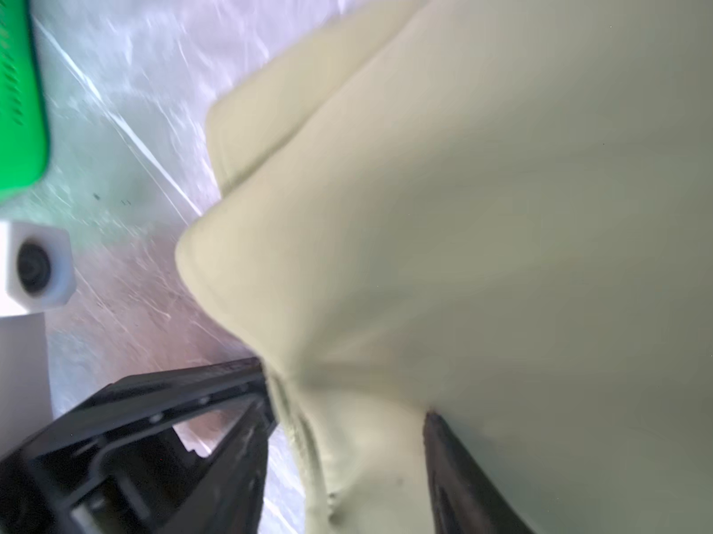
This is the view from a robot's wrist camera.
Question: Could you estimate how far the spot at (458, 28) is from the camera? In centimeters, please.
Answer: 9.6 cm

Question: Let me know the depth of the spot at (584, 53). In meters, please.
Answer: 0.085 m

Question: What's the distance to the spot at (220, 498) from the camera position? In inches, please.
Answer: 2.5 in

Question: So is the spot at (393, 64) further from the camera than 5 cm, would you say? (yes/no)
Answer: Yes

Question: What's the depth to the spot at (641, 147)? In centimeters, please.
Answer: 8.3 cm

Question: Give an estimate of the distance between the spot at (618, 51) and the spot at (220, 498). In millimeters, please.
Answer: 143 mm

